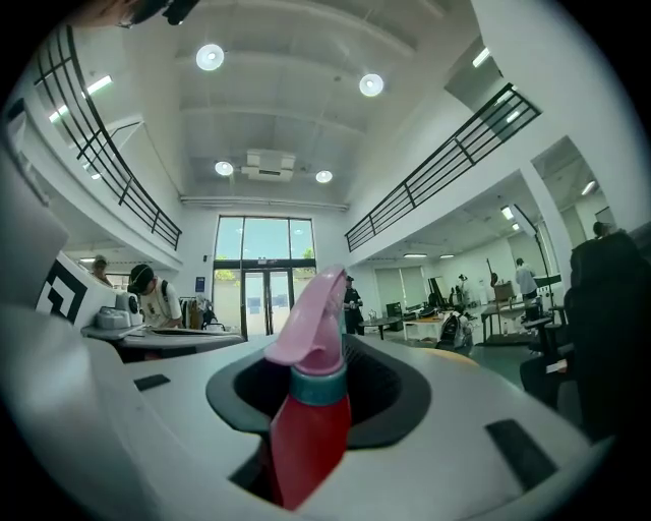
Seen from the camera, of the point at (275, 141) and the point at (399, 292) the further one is the point at (399, 292).
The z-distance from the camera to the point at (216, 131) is 2.9 m.
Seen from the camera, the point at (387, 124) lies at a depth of 3.1 m.
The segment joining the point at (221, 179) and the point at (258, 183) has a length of 1.4 m.
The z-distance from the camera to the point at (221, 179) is 4.4 m.
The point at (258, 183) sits 4.8 m from the camera.
